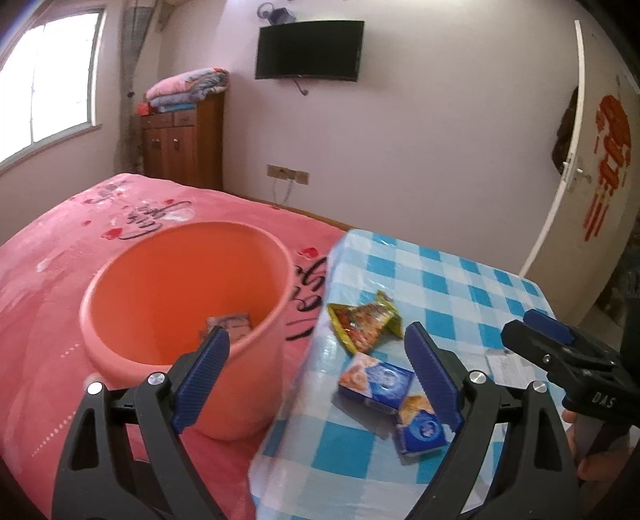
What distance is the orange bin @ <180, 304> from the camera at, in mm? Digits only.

293

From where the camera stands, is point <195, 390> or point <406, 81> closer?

point <195, 390>

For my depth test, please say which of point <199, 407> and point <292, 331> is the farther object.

point <292, 331>

